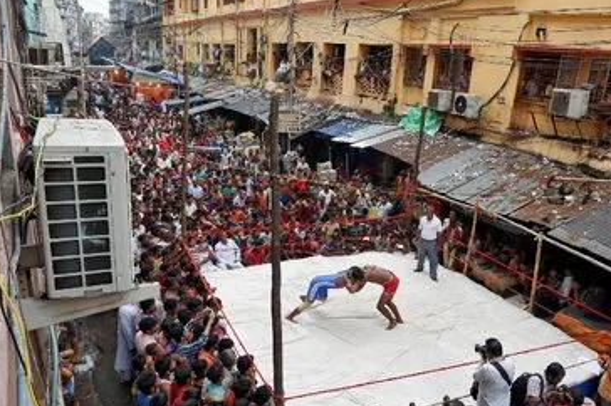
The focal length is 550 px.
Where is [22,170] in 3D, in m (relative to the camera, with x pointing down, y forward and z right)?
(-0.27, 5.09, -2.41)

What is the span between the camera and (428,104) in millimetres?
16474

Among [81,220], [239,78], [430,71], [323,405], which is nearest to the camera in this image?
[81,220]

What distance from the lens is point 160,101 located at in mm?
37848

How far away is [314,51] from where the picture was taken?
2500 cm

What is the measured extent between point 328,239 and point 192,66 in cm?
3874

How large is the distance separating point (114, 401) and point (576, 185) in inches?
375

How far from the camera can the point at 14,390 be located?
336 cm

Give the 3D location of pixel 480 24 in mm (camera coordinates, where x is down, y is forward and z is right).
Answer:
(-5039, 15314, 4991)

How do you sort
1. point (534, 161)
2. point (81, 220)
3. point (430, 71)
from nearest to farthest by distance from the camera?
1. point (81, 220)
2. point (534, 161)
3. point (430, 71)

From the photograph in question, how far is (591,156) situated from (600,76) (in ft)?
6.44

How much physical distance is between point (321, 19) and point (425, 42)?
807 cm

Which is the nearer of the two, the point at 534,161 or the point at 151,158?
the point at 534,161

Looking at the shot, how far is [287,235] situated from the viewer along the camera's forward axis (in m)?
12.9

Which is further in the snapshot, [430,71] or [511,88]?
[430,71]

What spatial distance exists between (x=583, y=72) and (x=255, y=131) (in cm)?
1810

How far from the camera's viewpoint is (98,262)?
4.35 metres

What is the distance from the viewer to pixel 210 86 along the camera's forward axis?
38.6m

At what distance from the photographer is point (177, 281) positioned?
8.88 metres

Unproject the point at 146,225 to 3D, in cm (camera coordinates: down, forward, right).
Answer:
(49, 1170, -319)

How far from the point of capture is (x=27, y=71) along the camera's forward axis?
1470 cm

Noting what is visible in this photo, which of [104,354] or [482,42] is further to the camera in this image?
[482,42]

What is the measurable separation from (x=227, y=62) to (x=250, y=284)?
31.0 metres
